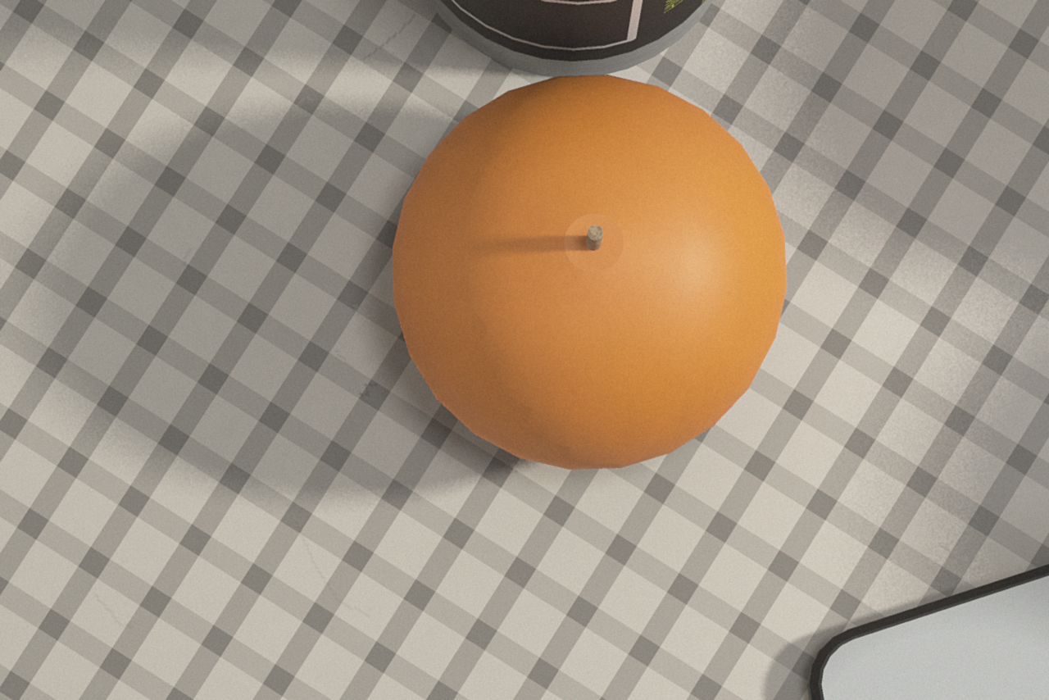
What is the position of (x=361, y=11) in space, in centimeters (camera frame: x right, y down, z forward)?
(-2.9, -6.0, 69.3)

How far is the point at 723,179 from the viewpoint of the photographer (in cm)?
63.6

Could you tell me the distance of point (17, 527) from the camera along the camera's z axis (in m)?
0.68

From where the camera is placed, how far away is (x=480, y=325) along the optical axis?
63.0 cm

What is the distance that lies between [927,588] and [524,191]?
0.362ft

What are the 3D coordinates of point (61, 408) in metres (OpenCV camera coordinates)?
(-0.081, 0.010, 0.683)

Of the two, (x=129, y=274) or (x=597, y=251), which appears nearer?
(x=597, y=251)

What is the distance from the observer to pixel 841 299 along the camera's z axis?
2.252 ft

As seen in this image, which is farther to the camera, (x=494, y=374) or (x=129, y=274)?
(x=129, y=274)

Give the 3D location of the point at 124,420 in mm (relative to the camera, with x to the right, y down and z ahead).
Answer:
(-70, 12, 682)

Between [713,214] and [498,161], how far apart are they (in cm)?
3.6

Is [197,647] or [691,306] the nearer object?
[691,306]

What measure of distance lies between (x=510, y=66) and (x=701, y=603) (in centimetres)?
10.1

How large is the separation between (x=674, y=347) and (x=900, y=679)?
0.08 m

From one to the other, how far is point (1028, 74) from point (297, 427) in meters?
0.14

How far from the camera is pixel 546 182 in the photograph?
0.63 meters

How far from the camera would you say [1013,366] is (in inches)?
26.97

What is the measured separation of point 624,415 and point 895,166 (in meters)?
0.09

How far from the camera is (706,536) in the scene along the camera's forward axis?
681 millimetres

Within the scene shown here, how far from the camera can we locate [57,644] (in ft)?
2.22

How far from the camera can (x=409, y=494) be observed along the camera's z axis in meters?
0.68
